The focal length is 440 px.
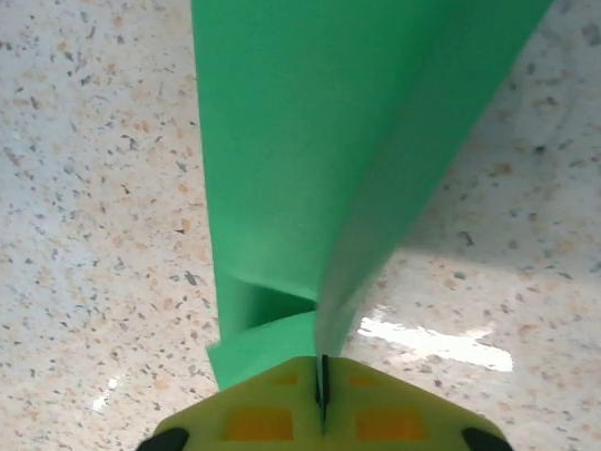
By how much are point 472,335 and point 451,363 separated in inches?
0.44

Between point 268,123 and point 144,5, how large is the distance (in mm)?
47

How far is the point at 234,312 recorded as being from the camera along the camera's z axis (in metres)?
0.138

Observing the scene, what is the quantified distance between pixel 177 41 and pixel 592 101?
102 millimetres

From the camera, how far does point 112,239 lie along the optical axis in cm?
14.6

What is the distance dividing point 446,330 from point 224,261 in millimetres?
68

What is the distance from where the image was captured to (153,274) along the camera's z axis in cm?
14.6

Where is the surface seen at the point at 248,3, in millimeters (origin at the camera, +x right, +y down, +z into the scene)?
(-12, -53, 104)

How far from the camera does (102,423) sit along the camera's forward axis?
0.595 ft

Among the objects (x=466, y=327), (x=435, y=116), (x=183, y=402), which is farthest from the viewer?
(x=183, y=402)

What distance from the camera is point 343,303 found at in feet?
0.395

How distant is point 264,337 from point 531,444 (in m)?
0.084

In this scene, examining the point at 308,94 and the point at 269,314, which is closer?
the point at 308,94

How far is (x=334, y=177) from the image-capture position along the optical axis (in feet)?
0.362

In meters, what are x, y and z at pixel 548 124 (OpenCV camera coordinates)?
(0.056, -0.023, 0.095)

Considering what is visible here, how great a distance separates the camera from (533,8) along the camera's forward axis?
88 millimetres

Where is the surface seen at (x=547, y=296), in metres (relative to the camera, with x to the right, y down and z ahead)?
(0.063, 0.018, 0.108)

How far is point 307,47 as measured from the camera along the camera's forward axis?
10.1 centimetres

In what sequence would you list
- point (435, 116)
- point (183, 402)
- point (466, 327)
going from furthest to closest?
point (183, 402) > point (466, 327) > point (435, 116)

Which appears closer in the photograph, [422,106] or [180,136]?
[422,106]

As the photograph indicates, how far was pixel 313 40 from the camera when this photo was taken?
0.329 feet

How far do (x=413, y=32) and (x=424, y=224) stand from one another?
1.83 inches

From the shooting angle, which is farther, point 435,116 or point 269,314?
point 269,314
